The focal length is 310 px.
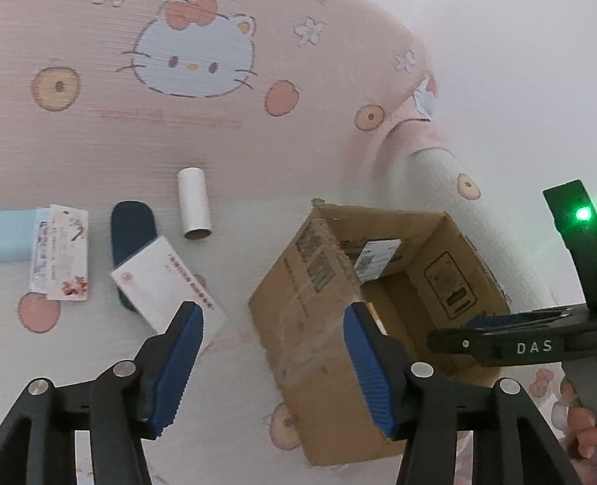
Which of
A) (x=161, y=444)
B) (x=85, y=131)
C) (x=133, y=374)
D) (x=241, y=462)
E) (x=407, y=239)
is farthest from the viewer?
(x=407, y=239)

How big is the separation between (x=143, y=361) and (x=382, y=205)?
59.2 cm

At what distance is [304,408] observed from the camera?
0.321m

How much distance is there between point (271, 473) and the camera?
28.8 cm

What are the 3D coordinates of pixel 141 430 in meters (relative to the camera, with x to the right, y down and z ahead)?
(-0.039, 0.048, 0.062)

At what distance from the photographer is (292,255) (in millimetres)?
331

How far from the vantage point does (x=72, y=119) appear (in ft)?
1.018

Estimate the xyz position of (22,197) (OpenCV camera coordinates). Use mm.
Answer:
(-376, -57, 302)

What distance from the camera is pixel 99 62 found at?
290 mm

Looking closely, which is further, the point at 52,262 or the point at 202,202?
the point at 202,202

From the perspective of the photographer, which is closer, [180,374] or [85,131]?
[180,374]

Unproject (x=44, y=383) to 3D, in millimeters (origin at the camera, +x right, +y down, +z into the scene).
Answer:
(-69, 41, 59)

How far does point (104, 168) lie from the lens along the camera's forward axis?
1.235 ft

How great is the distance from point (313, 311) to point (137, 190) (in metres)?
0.313

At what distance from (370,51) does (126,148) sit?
18.44 inches

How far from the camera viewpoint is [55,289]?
26.6 cm

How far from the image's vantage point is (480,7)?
48.3cm

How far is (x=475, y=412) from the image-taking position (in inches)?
2.60

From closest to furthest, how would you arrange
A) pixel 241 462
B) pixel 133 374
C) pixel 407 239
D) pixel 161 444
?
pixel 133 374, pixel 161 444, pixel 241 462, pixel 407 239

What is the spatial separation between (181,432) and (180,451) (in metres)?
0.022

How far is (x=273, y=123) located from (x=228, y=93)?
10.5 centimetres

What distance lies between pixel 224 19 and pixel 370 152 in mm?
385

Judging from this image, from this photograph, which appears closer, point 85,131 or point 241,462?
point 241,462
